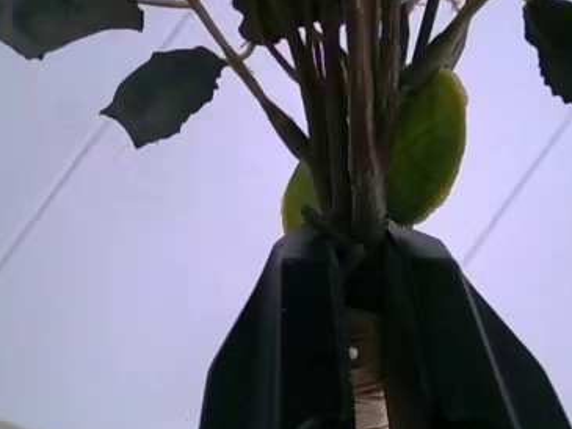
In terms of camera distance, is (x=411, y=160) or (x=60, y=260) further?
(x=60, y=260)

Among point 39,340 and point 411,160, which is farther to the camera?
point 39,340

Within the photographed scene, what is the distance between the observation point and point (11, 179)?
577mm

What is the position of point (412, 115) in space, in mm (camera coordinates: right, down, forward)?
(22, -17, 105)

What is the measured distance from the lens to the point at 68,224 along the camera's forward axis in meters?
0.603

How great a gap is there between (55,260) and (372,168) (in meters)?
0.568

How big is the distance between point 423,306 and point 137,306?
1.967 feet

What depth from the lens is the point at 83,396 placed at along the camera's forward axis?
65.2 cm

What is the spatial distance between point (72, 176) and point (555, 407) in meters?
0.577

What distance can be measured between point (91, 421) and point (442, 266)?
0.659 metres

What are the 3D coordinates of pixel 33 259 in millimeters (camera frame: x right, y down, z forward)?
(-245, 43, 602)

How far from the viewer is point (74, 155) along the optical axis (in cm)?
58.6

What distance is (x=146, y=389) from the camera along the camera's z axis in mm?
669

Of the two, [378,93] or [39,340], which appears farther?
[39,340]

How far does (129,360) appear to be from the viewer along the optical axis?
0.656 m

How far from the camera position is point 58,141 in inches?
22.83

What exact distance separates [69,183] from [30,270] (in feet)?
0.310

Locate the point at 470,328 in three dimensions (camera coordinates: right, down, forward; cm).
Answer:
(2.1, 1.3, 7.1)

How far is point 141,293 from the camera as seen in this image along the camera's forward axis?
2.101 feet

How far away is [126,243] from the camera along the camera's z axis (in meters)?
0.623
